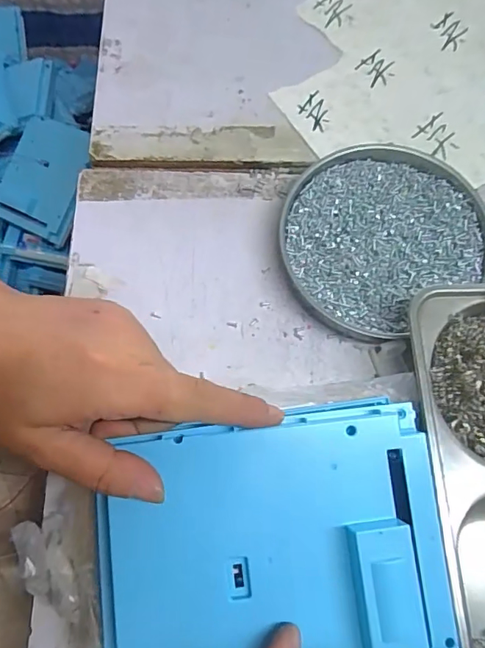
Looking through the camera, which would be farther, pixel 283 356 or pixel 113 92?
pixel 113 92

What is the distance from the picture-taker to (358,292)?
32.4cm

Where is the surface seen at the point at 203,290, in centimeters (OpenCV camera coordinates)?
(-2.7, -2.2, 32.9)

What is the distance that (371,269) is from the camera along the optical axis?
12.95 inches

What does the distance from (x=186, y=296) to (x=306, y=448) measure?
0.476 ft

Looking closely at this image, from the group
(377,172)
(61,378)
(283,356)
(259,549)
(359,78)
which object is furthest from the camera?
(359,78)

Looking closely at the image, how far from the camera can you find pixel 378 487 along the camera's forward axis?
0.221 metres

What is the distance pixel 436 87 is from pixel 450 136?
0.155ft

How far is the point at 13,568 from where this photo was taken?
0.313 metres

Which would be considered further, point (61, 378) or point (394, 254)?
point (394, 254)

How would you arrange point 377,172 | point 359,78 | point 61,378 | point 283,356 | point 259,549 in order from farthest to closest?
point 359,78
point 377,172
point 283,356
point 259,549
point 61,378

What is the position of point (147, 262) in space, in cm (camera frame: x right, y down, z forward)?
(-6.6, -4.2, 33.5)

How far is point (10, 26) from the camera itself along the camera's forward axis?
92.6 centimetres

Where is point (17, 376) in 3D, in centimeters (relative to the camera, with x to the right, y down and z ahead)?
(-9.1, 2.1, 19.2)

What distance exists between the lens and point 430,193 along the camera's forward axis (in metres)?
0.343

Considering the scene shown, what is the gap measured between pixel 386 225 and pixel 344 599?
237mm

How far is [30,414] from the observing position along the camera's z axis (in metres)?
0.193

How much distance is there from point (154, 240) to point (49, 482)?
172mm

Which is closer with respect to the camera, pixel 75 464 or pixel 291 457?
pixel 75 464

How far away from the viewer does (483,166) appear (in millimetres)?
358

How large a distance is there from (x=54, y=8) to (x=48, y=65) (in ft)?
1.382

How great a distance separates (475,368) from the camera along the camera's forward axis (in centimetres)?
27.7

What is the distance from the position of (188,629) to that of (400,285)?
23.7 cm
